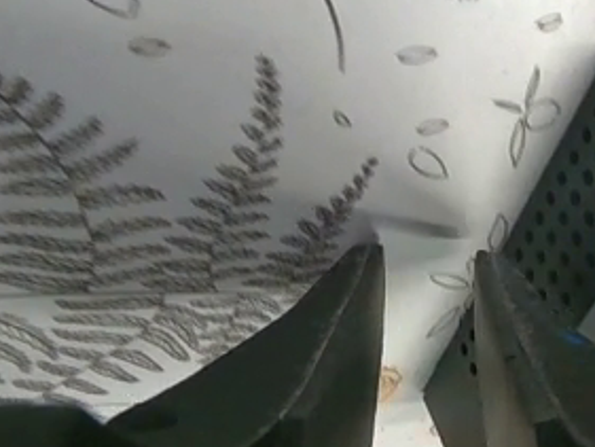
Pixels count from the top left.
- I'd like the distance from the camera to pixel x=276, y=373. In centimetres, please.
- 9.0 cm
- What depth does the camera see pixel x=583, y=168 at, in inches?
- 5.3 in
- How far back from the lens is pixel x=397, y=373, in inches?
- 7.2 in
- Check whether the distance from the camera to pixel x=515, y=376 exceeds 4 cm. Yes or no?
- Yes
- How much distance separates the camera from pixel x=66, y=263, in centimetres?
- 13.0 cm
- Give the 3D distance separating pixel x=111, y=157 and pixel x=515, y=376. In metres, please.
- 0.062 m
